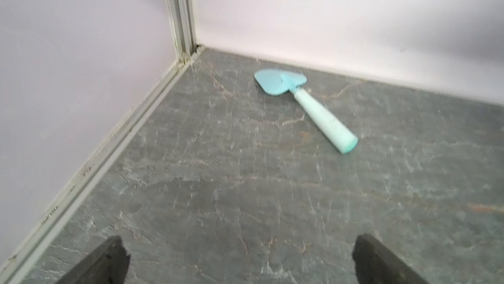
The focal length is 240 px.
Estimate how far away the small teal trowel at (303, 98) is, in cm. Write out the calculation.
True size ≈ 17.4 cm
Edge pixels: (266, 69), (357, 141)
Apparent size = √((357 - 266)² + (141 - 69)²) = 116 px
Distance from the camera = focal length · true size / apparent size = 240 · 17.4 / 116 = 36.0 cm
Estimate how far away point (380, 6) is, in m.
0.368
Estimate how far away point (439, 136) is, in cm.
32.1
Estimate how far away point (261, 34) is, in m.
0.455
